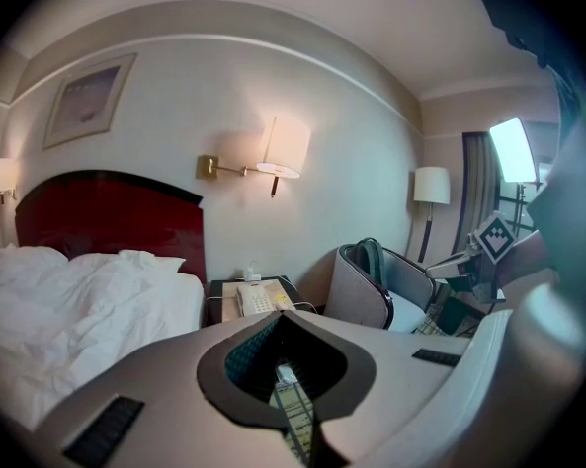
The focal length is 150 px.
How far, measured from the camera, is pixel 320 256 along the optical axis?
118.8 cm

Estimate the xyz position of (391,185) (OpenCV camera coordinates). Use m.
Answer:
(1.051, -0.516, 1.406)

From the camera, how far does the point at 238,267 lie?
0.927 meters

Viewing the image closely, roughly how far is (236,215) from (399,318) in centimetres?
127.8

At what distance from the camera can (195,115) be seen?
61.2 centimetres

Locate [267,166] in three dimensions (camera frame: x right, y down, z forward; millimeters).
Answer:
(-133, -361, 749)

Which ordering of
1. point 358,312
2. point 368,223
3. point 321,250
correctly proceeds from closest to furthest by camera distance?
point 358,312 < point 321,250 < point 368,223

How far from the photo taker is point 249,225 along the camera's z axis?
0.898 m

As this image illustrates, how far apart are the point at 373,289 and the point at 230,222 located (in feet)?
2.932

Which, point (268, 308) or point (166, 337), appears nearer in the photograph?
point (166, 337)

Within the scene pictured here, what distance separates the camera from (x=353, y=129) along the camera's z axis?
1.065 m

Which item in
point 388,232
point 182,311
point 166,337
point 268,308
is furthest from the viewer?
point 388,232

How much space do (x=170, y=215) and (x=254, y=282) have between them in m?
0.640

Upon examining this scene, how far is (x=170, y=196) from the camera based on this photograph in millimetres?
653

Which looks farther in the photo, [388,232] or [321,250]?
[388,232]

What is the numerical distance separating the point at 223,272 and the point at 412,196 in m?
2.263

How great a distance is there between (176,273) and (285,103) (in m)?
1.243

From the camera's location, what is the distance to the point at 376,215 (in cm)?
138.7

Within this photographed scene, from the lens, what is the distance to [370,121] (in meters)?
1.125

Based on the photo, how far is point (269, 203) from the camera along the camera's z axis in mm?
919

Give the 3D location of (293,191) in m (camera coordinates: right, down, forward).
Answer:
(0.008, -0.285, 0.970)

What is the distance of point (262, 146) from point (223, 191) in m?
0.328

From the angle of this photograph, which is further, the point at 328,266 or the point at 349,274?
the point at 328,266
